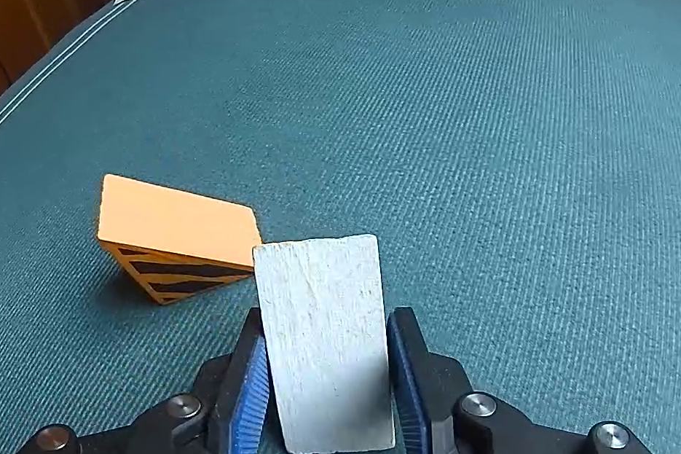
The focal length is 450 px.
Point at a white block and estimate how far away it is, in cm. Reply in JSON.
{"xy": [323, 311], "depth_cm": 10.2}
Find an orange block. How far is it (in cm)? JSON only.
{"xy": [180, 243], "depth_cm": 13.4}
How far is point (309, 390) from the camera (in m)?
0.104
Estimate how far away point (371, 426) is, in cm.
10.5
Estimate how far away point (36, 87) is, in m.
0.290
